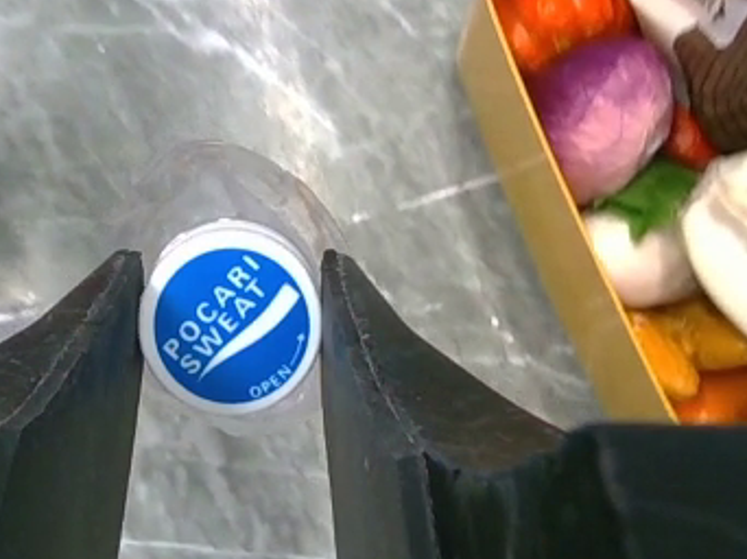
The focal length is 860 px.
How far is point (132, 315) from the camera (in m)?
0.132
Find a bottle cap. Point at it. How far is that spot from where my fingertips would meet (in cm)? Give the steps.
Where the fingertips would meet: at (230, 274), depth ≈ 14.9 cm
Bottle cap: at (232, 313), depth ≈ 13.3 cm
Ahead = object depth − fingertip depth = 13.3 − 14.9 = -1.6 cm
Right of the fingertips ≈ 0.1 cm
Down from the fingertips ≈ 0.4 cm
Straight-line distance = √(ahead² + right² + down²) = √((-1.6)² + 0.1² + 0.4²) = 1.7 cm
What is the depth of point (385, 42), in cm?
45.8
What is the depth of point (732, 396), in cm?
36.1
